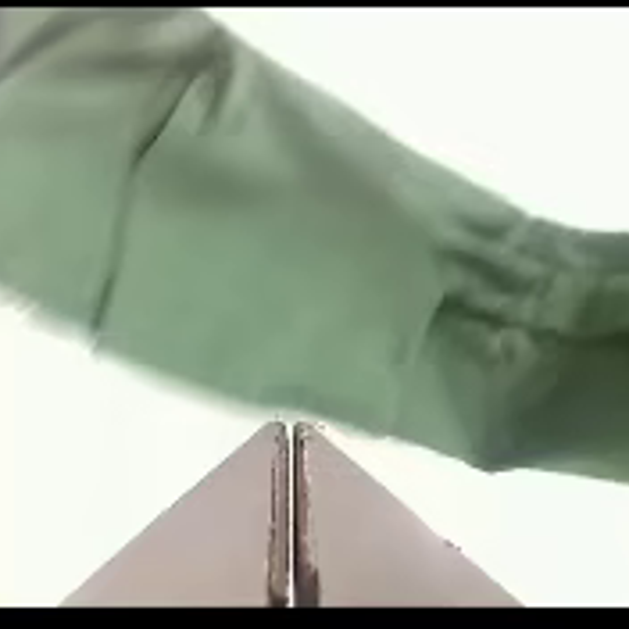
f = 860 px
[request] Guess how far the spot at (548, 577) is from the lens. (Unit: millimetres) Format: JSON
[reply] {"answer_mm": 554}
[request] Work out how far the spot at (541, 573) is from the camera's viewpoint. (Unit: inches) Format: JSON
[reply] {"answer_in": 21.6}
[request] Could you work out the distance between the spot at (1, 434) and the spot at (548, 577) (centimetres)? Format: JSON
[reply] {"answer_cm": 37.0}
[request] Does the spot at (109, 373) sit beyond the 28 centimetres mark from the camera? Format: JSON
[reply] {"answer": true}
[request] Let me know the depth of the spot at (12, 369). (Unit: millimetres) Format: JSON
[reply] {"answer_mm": 338}
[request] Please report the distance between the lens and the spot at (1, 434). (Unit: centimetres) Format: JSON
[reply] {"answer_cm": 33.8}
